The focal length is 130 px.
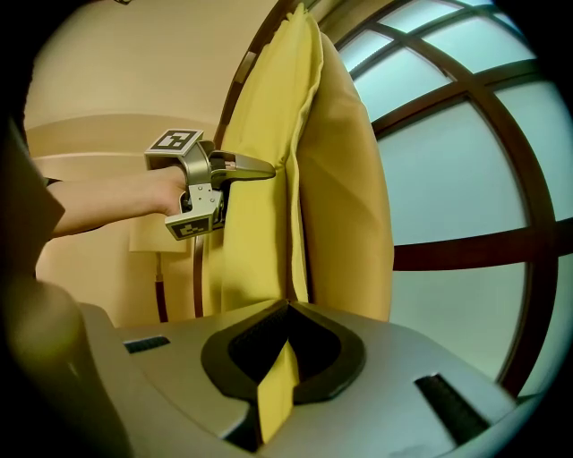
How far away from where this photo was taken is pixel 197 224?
5.31 inches

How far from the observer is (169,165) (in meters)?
0.127

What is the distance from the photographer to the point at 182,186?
0.135 metres

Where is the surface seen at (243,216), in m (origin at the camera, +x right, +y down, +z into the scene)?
(-0.059, -0.016, 0.172)

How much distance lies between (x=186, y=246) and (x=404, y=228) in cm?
118.2

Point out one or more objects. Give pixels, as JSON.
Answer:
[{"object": "bare forearm", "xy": [108, 201]}]

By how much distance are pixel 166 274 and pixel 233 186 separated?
1.113 m

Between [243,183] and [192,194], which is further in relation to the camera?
[243,183]

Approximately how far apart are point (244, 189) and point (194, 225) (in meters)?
0.085

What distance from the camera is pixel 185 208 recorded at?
134mm

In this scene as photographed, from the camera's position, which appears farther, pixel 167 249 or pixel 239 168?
pixel 167 249

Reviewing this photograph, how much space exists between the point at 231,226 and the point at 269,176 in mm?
90

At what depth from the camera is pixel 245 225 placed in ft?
0.555

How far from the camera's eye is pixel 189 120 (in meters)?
1.135

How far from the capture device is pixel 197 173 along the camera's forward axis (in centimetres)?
12.6

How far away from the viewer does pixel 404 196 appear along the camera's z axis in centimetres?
19.8

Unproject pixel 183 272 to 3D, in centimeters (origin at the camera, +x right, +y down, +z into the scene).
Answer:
(-83.2, 34.4, 88.0)

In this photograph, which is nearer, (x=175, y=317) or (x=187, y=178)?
(x=187, y=178)
